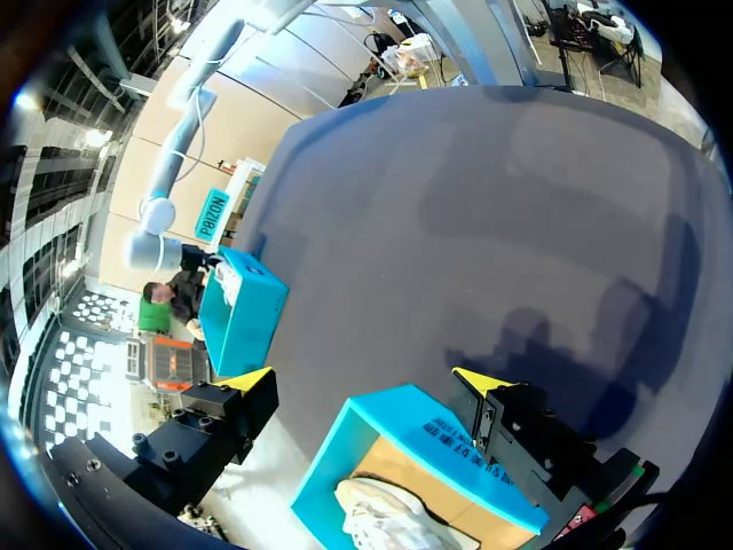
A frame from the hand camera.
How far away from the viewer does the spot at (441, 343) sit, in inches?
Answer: 13.5in
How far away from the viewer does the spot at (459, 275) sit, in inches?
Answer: 13.8in
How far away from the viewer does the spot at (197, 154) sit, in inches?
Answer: 63.0in
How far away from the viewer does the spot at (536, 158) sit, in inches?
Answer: 11.3in
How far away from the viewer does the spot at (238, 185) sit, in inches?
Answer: 63.3in
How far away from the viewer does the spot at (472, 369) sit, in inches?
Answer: 11.9in
